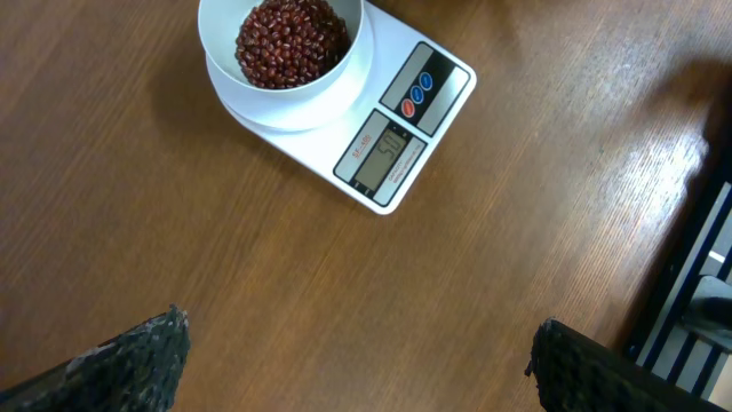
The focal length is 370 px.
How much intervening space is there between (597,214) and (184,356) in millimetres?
342

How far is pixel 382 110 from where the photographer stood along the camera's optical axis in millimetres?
321

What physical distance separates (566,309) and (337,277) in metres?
0.200

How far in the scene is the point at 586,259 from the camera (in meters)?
0.322

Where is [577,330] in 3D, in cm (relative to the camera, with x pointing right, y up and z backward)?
(18.0, -10.6, -31.6)

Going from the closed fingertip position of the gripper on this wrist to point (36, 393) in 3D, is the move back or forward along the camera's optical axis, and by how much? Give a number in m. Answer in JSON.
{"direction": "back", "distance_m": 0.038}

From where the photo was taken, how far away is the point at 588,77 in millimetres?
340

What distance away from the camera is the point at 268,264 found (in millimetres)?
331

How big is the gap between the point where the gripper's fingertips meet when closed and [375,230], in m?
0.236

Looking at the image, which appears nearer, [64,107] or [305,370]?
[305,370]

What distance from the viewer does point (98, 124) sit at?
0.352 metres

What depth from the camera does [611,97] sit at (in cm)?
33.7

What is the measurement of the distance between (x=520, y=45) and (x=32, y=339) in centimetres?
52.1

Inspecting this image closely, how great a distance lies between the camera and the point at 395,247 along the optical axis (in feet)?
1.078

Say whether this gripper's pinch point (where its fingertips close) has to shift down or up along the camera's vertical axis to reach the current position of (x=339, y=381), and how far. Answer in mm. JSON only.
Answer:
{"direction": "down", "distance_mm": 116}

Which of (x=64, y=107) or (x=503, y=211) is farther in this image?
(x=64, y=107)

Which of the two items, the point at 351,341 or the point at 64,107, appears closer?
the point at 351,341

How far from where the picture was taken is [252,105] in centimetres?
30.5

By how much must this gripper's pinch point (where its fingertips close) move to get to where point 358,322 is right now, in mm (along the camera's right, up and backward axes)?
(-6, -66, -227)

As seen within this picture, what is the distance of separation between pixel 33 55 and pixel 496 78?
1.476 feet

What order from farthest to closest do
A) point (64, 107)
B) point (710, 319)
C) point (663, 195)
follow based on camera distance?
point (64, 107) > point (663, 195) > point (710, 319)

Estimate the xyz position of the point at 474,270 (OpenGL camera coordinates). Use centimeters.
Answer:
(9.4, -5.6, -32.4)

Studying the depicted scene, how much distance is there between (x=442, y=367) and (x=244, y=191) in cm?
23.3

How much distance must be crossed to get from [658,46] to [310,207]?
1.162 ft

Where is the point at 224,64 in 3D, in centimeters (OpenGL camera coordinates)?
(-10.6, 10.6, -27.6)

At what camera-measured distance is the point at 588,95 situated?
338 mm

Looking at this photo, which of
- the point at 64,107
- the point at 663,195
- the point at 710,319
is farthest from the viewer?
the point at 64,107
